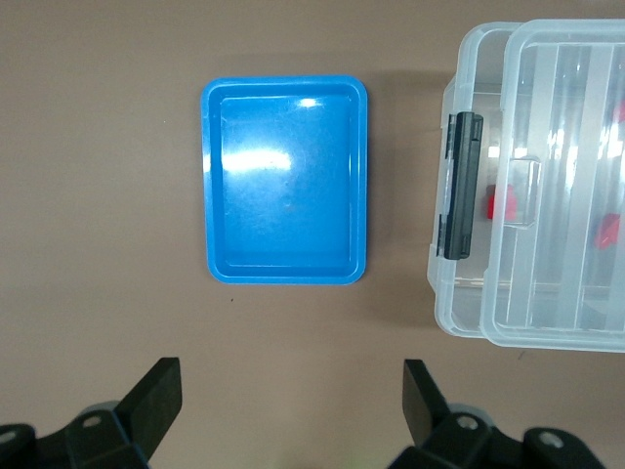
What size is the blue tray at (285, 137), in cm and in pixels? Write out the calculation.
Actual size ≈ 32.9 cm
Edge pixels: (283, 77), (283, 282)
Size in pixels = 282 − 77 = 205 px
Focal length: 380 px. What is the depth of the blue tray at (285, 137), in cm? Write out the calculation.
Distance = focal length × actual size / size in pixels = 380 × 32.9 / 205 = 61.0 cm
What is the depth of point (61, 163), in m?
0.650
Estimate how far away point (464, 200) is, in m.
0.461
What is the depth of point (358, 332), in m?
0.668
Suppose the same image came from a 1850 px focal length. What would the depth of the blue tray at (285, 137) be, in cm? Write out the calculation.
Distance = focal length × actual size / size in pixels = 1850 × 32.9 / 205 = 296.9 cm
